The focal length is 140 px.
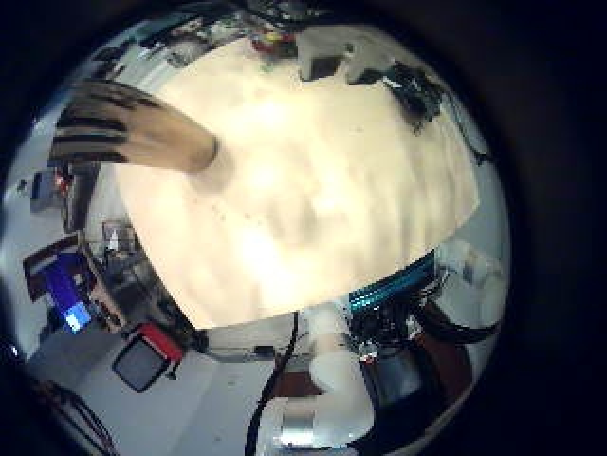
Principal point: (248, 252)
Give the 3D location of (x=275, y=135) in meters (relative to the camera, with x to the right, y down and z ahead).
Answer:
(0.047, -0.217, 0.213)

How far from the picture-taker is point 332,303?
1.057 feet

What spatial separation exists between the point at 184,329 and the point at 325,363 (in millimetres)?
1701

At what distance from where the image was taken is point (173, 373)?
0.94m

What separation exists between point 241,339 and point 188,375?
32.44 inches

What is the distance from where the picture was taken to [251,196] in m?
0.26

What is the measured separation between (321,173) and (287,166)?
63 millimetres

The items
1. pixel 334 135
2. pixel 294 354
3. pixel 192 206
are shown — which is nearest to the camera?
pixel 334 135

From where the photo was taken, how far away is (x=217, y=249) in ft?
1.05

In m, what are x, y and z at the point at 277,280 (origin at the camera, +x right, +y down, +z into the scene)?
(0.061, 0.061, 0.307)

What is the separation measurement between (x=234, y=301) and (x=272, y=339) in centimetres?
129.3

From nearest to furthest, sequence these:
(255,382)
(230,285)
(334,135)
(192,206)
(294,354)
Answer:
1. (334,135)
2. (192,206)
3. (230,285)
4. (255,382)
5. (294,354)

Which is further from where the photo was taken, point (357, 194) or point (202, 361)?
point (202, 361)

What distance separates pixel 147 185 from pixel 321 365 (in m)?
0.58

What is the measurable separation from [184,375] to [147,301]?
111.7 centimetres

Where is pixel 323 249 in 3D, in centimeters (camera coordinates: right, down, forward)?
(14.4, -0.6, 26.1)

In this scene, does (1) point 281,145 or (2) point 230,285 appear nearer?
(1) point 281,145

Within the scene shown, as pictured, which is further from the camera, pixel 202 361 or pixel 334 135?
pixel 202 361

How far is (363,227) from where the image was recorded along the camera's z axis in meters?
0.23

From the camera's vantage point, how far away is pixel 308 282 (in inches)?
11.47

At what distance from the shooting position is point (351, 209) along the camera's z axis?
223mm

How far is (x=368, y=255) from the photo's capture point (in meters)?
0.24

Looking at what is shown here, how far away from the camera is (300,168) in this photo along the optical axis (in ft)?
0.73
